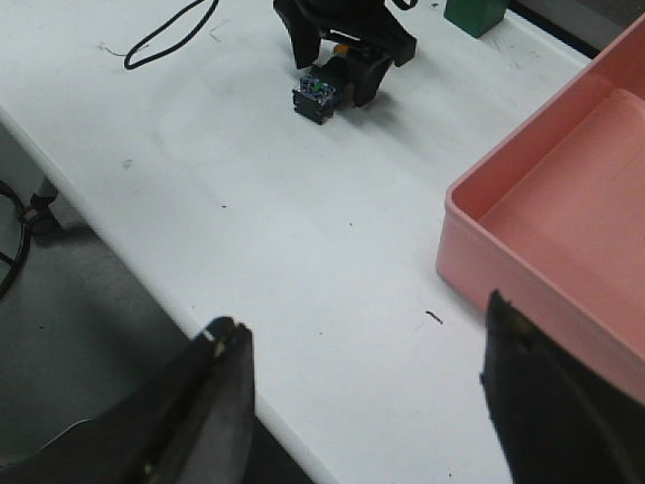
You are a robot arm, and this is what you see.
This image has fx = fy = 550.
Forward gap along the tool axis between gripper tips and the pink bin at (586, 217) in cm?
34.1 cm.
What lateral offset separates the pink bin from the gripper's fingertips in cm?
19.1 cm to the right.
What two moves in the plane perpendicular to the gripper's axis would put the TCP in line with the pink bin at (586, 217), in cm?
19.1 cm to the right / 10.7 cm down.
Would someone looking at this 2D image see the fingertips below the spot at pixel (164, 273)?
Yes.
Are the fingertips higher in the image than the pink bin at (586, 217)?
No.
